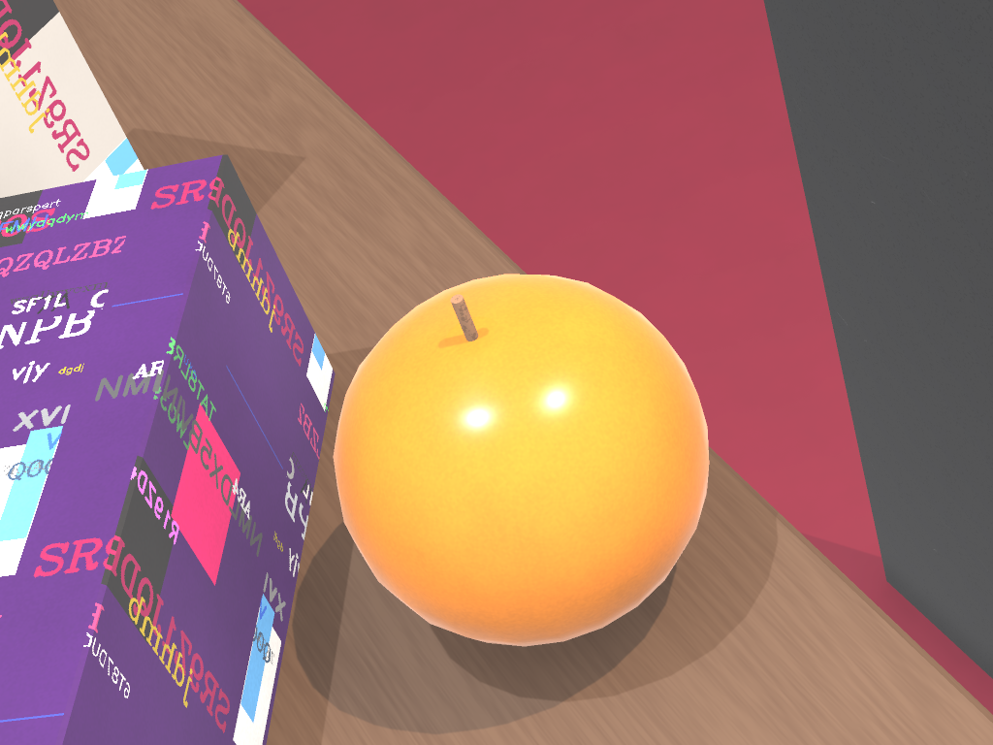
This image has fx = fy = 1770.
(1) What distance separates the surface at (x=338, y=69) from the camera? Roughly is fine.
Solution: approximately 1934 mm
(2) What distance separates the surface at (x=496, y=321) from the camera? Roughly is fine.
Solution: approximately 341 mm
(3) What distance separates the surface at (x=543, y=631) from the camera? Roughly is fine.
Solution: approximately 345 mm
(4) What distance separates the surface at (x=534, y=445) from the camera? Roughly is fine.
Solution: approximately 326 mm
